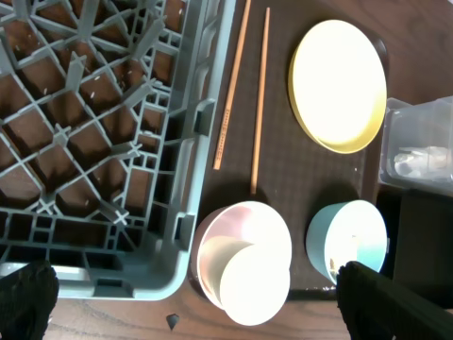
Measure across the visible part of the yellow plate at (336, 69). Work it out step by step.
Physical size ≈ 18.3 cm
Opposite edges: (332, 20), (342, 152)
Apparent size = √((342 − 332)² + (152 − 20)²) = 132 px
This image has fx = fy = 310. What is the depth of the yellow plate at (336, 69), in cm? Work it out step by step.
Depth = focal length × physical size / apparent size = 310 × 18.3 / 132 = 43.0 cm
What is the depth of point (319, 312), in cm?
44.0
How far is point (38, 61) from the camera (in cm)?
28.4
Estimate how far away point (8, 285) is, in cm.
7.7
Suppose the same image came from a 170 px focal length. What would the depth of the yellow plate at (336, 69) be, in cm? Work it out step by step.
Depth = focal length × physical size / apparent size = 170 × 18.3 / 132 = 23.6 cm
